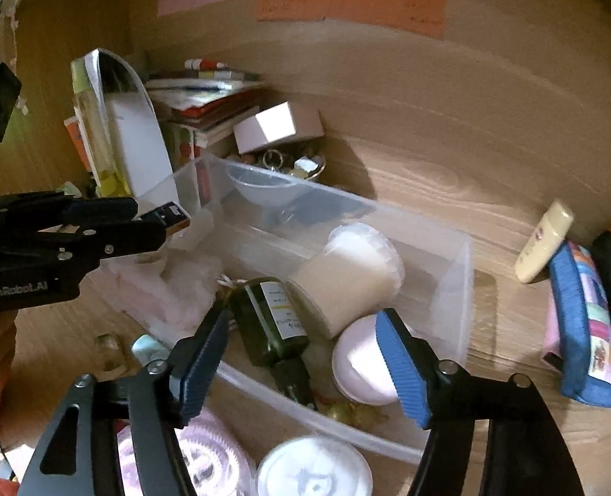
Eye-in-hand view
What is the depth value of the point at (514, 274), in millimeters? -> I'd estimate 249 millimeters.
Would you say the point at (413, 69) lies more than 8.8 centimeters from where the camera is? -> yep
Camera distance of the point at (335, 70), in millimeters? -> Around 245 millimeters.
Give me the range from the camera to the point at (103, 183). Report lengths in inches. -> That's 11.2 inches.
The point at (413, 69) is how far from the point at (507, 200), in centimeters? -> Straight line: 17.7 centimeters.
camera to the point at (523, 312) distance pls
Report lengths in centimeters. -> Roughly 21.4 centimeters from the viewpoint.
